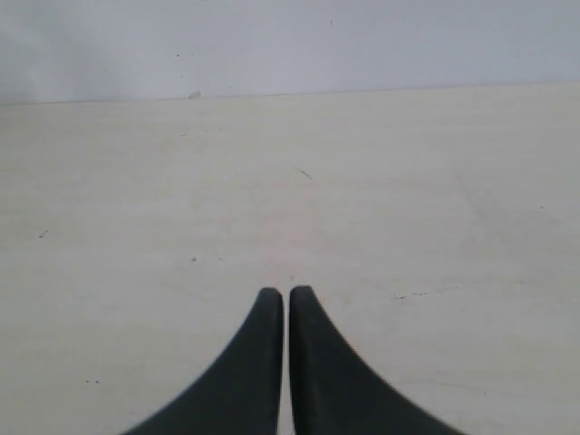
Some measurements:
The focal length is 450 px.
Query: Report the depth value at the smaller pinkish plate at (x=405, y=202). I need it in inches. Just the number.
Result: No smaller pinkish plate in view
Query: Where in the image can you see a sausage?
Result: No sausage in view
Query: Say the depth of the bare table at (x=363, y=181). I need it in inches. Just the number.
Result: 18.7
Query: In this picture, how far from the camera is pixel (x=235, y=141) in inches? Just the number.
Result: 22.4
